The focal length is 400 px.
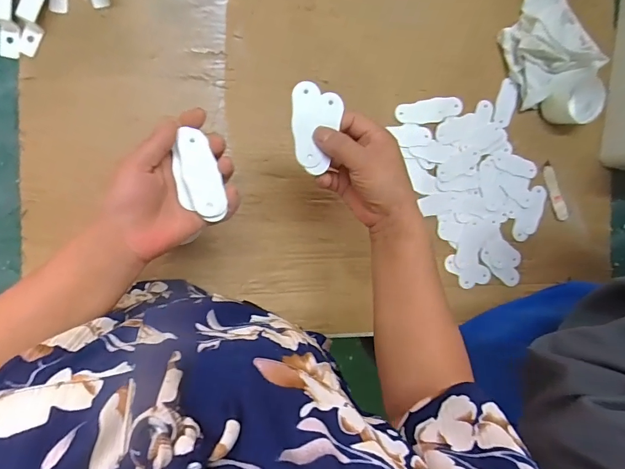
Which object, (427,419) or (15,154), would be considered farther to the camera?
(15,154)

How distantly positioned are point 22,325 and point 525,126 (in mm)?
691

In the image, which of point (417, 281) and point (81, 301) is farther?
point (417, 281)

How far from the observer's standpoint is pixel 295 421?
20.4 centimetres

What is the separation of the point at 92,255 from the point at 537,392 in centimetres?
38.5

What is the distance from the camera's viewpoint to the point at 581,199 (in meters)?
0.675

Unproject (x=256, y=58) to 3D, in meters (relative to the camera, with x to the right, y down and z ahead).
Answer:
(-0.075, -0.236, 0.532)

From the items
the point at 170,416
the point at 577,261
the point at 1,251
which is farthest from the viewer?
the point at 577,261

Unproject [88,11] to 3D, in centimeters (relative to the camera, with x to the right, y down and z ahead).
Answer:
(-28.3, -28.1, 49.1)

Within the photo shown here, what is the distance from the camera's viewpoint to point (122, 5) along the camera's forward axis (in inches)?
19.65

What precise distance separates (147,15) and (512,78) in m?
0.524

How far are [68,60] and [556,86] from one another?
662 mm

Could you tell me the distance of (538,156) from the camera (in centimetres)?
63.9

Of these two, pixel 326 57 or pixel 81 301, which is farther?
pixel 326 57

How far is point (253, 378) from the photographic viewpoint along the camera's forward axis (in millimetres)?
224

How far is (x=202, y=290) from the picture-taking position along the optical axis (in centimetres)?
51.4

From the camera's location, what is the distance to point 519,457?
0.223 m

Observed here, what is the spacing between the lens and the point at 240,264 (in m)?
0.537

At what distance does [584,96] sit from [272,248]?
51.1 centimetres

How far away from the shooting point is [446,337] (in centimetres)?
35.8

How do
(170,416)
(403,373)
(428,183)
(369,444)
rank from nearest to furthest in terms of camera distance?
(170,416) → (369,444) → (403,373) → (428,183)

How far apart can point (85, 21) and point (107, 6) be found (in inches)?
1.32

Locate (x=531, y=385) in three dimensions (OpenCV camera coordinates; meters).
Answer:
(0.195, 0.135, 0.367)
